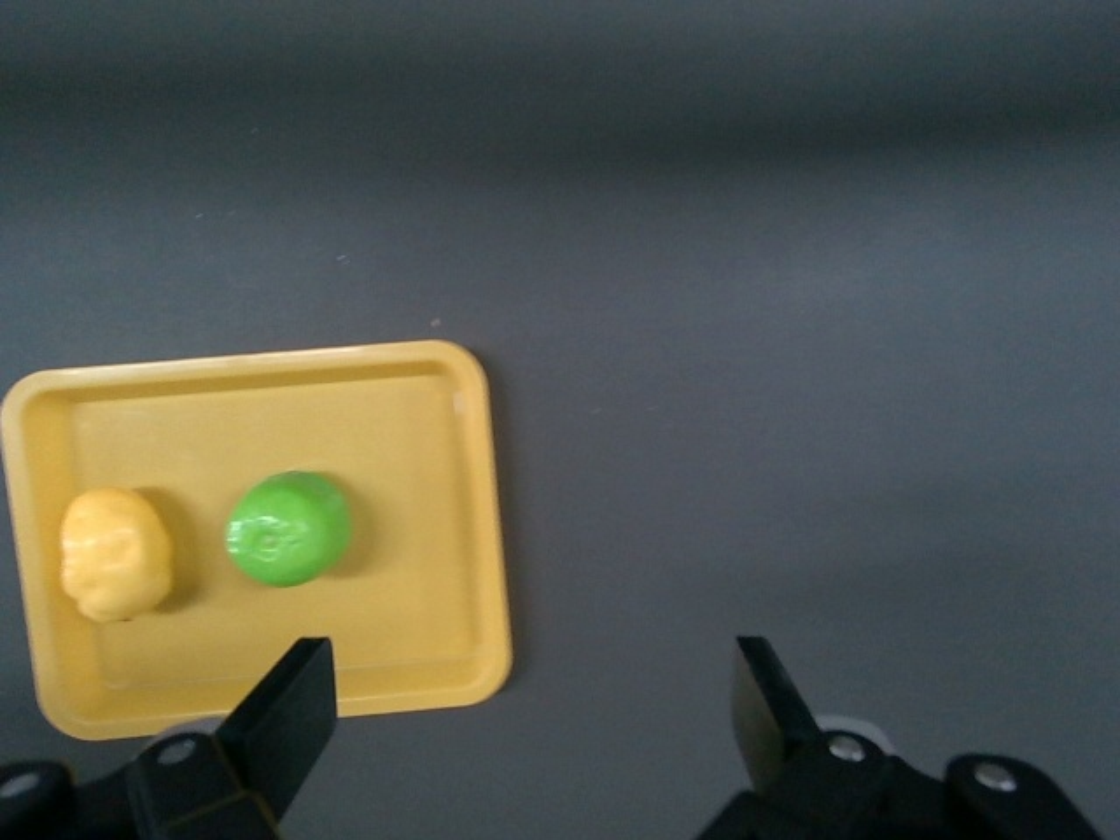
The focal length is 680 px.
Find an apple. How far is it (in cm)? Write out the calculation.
Pixel: (289, 525)
Opposite edges: (232, 557), (346, 500)
Apparent size = sqrt((346 - 232)**2 + (557 - 500)**2) = 127 px
True size ~ 8.1 cm
Depth = focal length * true size / apparent size = 680 * 8.1 / 127 = 43.4 cm
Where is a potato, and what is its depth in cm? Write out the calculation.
Pixel: (116, 553)
Opposite edges: (116, 489), (116, 622)
Apparent size = 622 - 489 = 133 px
True size ~ 8.9 cm
Depth = focal length * true size / apparent size = 680 * 8.9 / 133 = 45.5 cm
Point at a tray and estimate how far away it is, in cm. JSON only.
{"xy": [410, 471], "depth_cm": 50.0}
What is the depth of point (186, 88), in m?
0.47
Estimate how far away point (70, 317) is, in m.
0.48
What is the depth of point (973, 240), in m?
0.51
